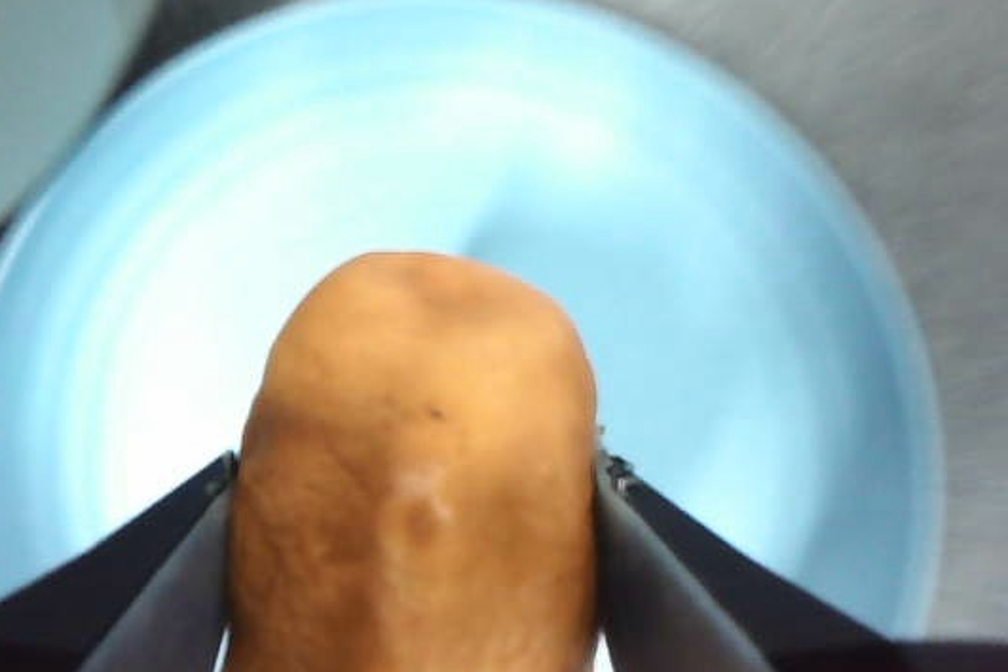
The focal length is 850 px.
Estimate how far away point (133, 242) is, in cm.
19.6
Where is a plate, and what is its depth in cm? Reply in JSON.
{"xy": [521, 131], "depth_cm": 19.6}
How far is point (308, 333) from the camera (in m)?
0.112
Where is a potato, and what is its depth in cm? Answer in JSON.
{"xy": [410, 545], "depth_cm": 9.4}
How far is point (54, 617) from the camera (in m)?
0.082
